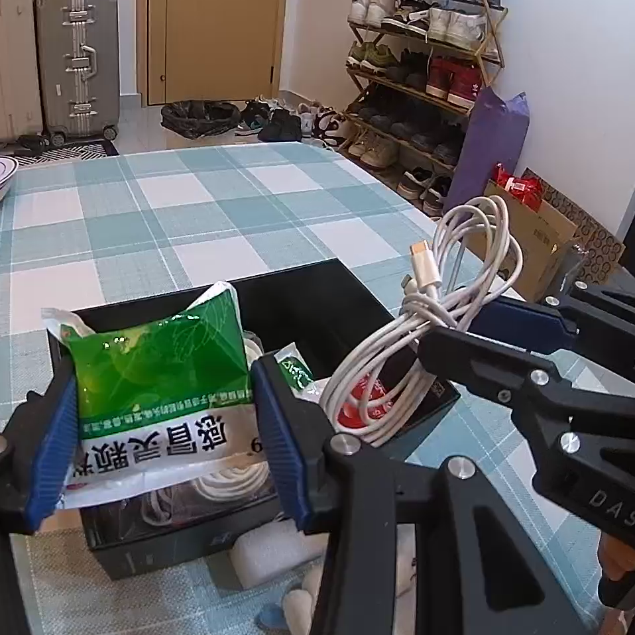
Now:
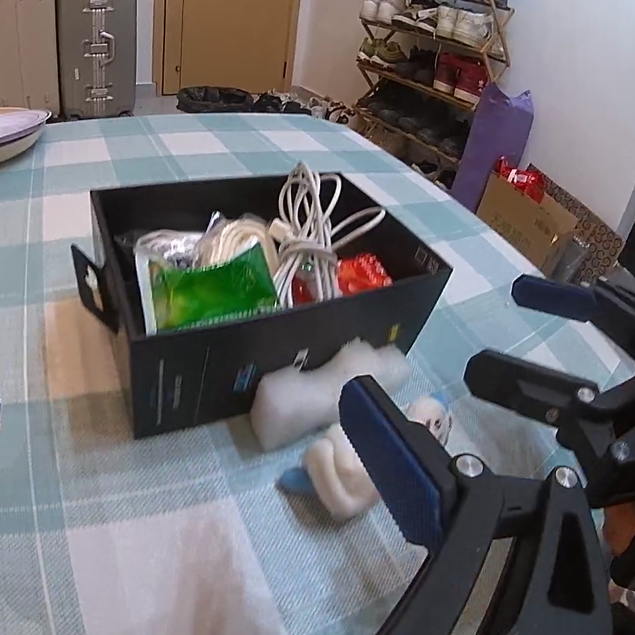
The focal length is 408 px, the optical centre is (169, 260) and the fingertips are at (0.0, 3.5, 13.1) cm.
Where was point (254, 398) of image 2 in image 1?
[233, 547]
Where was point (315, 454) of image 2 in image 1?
[292, 604]
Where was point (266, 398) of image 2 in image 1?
[245, 552]
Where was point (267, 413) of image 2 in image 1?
[245, 565]
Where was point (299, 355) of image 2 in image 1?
[279, 512]
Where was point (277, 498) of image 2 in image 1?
[256, 633]
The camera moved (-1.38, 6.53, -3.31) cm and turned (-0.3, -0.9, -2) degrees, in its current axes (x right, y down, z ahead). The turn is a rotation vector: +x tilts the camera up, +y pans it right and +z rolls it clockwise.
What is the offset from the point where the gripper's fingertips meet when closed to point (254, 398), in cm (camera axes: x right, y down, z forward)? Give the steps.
Match in image 1: (233, 547)
Lens distortion: too large to triangulate
Estimated depth ≈ 19.2 cm
Right of the camera ≈ 4.2 cm
Down from the camera ≈ 6.8 cm
From the fingertips = (right, down, depth) − fingertips = (4.2, 6.8, 19.2) − (0.0, 3.5, 13.1) = (4.2, 3.3, 6.1) cm
Would the fingertips close on that exact spot? no
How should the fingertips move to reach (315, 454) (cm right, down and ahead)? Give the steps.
Match in image 1: (292, 604)
Lens distortion: too large to triangulate
Estimated depth ≈ 15.7 cm
Right of the camera ≈ 6.4 cm
Down from the camera ≈ 8.5 cm
From the fingertips = (right, down, depth) − fingertips = (6.4, 8.5, 15.7) − (0.0, 3.5, 13.1) = (6.4, 5.0, 2.6) cm
Would the fingertips close on that exact spot? no
